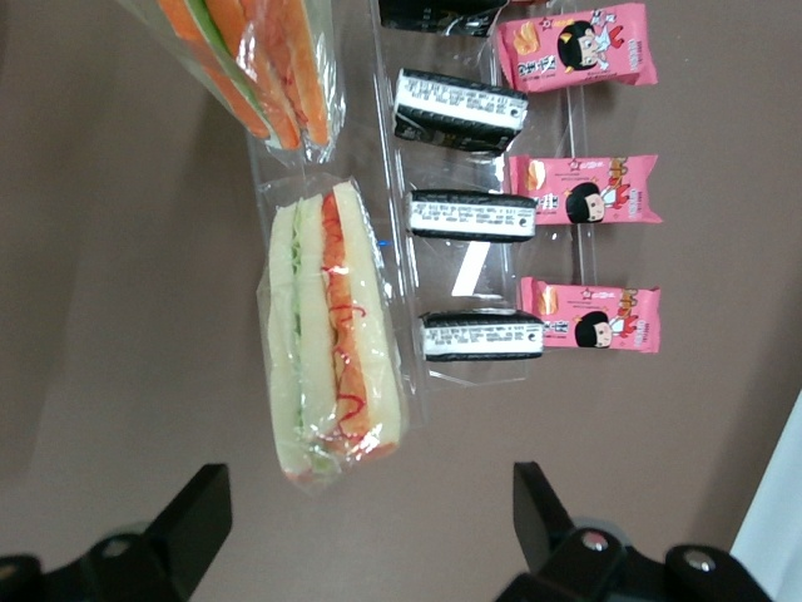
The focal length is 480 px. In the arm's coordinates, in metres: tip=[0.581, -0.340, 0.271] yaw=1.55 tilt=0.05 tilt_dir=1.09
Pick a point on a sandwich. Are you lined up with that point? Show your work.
Sandwich: at (332, 364)
Where the gripper would land: (377, 437)
Error right in the image ≈ -0.017 m
Error up in the image ≈ 0.023 m
Image right, in the arm's axes = (cos(yaw), sin(yaw)) = (cos(1.55), sin(1.55)) = (0.021, 1.000)
Image up, in the arm's axes = (-sin(yaw), cos(yaw)) = (-1.000, 0.021)
Move = error right · image right + error up · image up = -0.017 · (0.021, 1.000) + 0.023 · (-1.000, 0.021) = (-0.023, -0.017) m
New position = tip + move = (0.581, -0.340) + (-0.023, -0.017) = (0.558, -0.357) m
Distance to move = √((-0.023)² + (-0.017)²) = 0.029 m
Lined up (within 0.02 m)? 0.029 ≥ 0.02, so no
